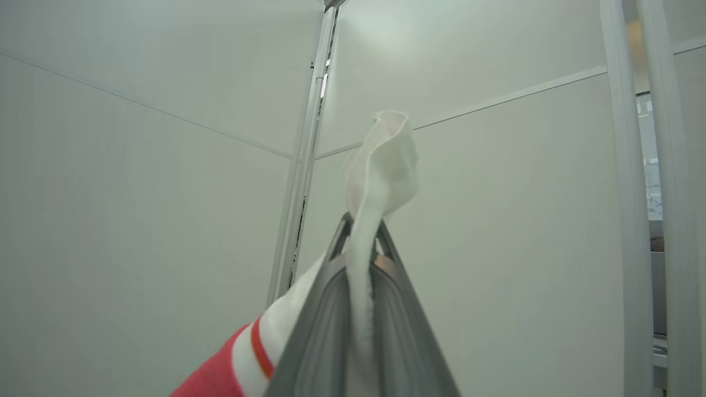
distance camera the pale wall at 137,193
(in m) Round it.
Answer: I'd estimate 0.57 m.
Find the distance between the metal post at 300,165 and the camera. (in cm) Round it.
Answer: Depth: 76 cm.
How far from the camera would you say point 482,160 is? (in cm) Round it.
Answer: Looks like 47 cm.
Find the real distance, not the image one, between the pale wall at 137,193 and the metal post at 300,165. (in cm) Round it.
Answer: Best guess: 37 cm.
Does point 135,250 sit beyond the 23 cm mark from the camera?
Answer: Yes.
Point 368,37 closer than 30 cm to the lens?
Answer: No.
